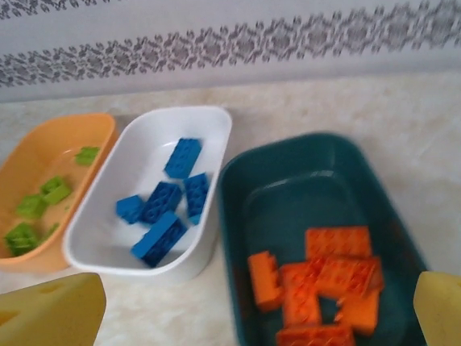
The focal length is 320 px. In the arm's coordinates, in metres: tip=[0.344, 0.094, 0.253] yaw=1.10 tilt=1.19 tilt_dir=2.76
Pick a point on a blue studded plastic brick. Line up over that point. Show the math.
Blue studded plastic brick: pixel (169, 229)
Going straight down, the gripper lands: below the image
Offset right in the image ~ -0.152 m
Offset up in the image ~ 0.159 m
Image right, in the arm's axes = (cos(yaw), sin(yaw)) = (cos(1.10), sin(1.10)) = (0.454, 0.891)
Image up, in the arm's axes = (-sin(yaw), cos(yaw)) = (-0.891, 0.454)
Move = offset right * image right + offset up * image up = -0.152 * (0.454, 0.891) + 0.159 * (-0.891, 0.454) = (-0.211, -0.063) m
Goal = tip + move = (0.344, 0.094) + (-0.211, -0.063) = (0.133, 0.031) m
Length of the move = sqrt((-0.211)**2 + (-0.063)**2) = 0.220 m
Lined up before the move (within 0.02 m)? 0.220 >= 0.02, so no
